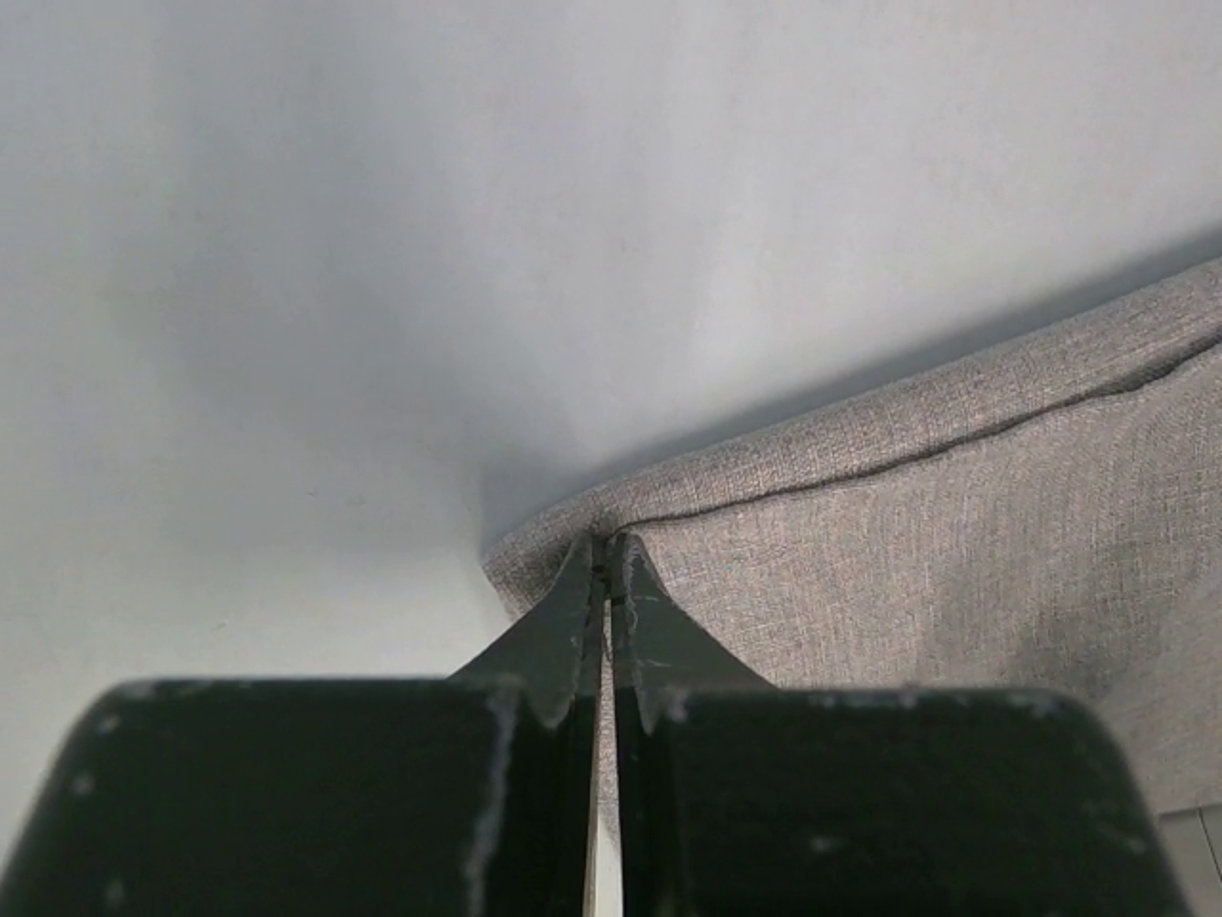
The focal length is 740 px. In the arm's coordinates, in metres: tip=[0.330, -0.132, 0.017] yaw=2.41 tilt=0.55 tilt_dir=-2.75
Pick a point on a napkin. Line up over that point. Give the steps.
Napkin: at (919, 514)
Where the gripper would land: (606, 544)
Gap right in the picture ≈ 0.069 m
Gap up in the picture ≈ 0.000 m
Picture right, in the arm's axes = (cos(yaw), sin(yaw)) = (cos(2.41), sin(2.41)) = (-0.744, 0.668)
Picture up, in the arm's axes = (-sin(yaw), cos(yaw)) = (-0.668, -0.744)
Move = gap right × picture right + gap up × picture up = 0.069 × (-0.744, 0.668) + 0.000 × (-0.668, -0.744) = (-0.051, 0.046) m
New position = tip + move = (0.330, -0.132) + (-0.051, 0.046) = (0.279, -0.086) m
Length of the move = √((-0.051)² + 0.046²) = 0.069 m
Lined up to begin with (within 0.02 m)? 0.069 ≥ 0.02, so no
